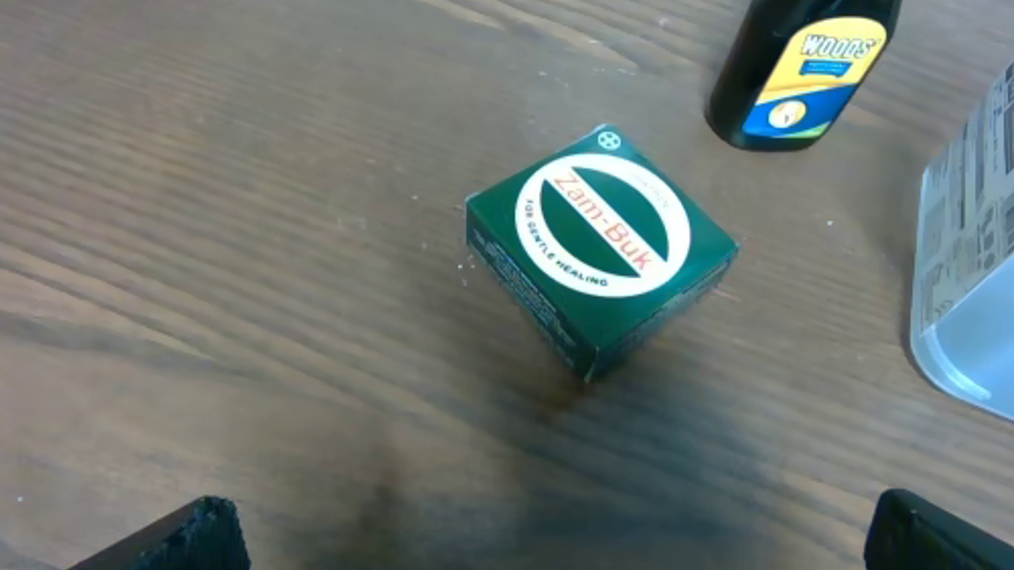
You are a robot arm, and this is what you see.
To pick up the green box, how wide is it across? around 2.6 in
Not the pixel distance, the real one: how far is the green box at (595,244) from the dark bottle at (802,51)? around 4.1 in
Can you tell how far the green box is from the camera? around 8.1 in
